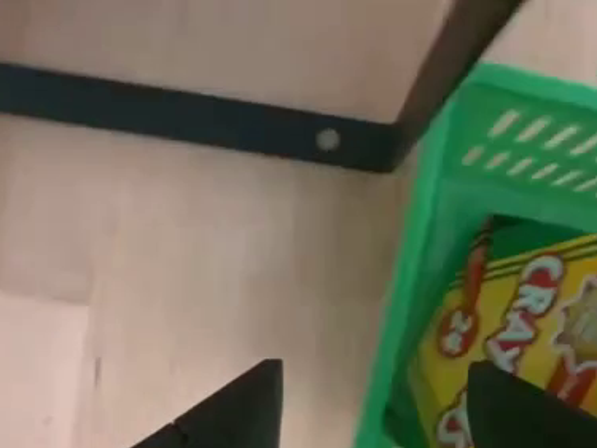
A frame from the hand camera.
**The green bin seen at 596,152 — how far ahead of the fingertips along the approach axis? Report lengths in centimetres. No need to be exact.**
Around 4 centimetres

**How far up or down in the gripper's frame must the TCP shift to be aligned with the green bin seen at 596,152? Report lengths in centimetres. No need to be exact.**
Up by 4 centimetres

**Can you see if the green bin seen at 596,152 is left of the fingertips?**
No

